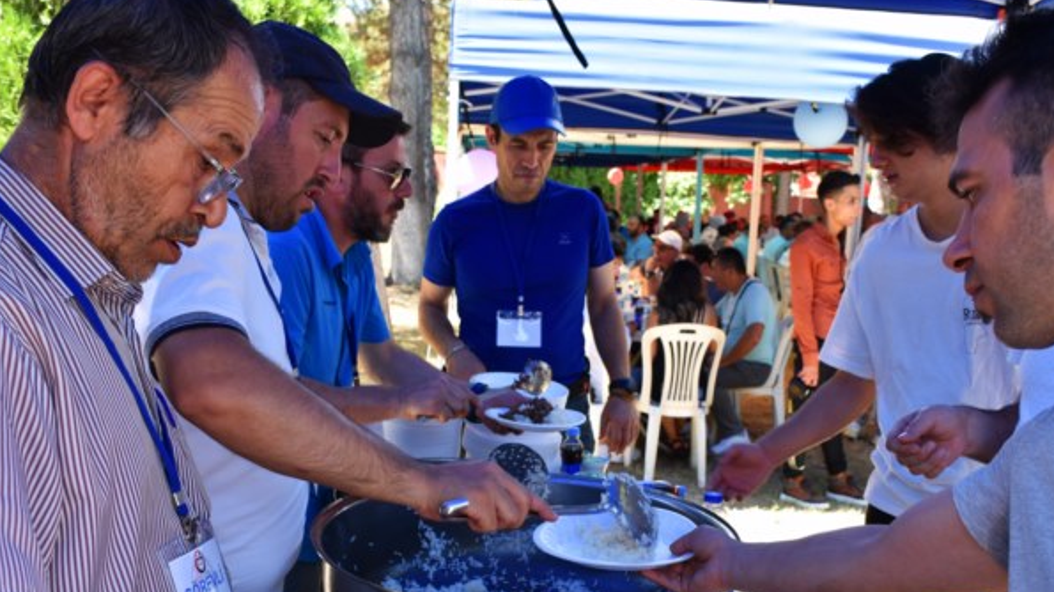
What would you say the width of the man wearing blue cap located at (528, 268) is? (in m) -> 0.481
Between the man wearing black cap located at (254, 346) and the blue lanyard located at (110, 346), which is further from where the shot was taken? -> man wearing black cap
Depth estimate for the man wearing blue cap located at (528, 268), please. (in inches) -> 115.8
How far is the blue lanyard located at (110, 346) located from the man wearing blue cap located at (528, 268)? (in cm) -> 195.2
